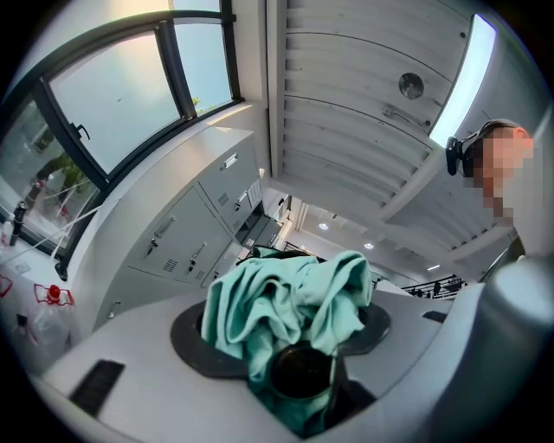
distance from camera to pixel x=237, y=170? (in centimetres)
Approximately 73.6 centimetres.
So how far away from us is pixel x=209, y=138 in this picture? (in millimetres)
Approximately 685 millimetres.
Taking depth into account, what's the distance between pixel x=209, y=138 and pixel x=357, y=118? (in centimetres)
Approximately 146.6 centimetres.
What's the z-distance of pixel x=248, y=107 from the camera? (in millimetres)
Approximately 1044 millimetres.
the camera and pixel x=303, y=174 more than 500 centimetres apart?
No.
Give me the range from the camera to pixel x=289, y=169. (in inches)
Approximately 85.7 inches.
